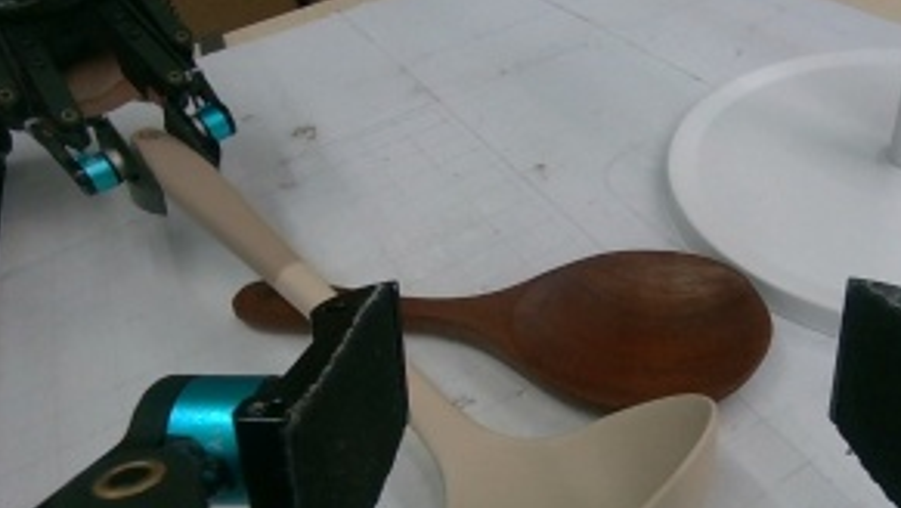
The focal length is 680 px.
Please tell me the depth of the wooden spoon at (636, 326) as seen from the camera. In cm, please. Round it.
Roughly 24cm from the viewpoint.
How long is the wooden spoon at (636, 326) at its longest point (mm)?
It measures roughly 106mm.
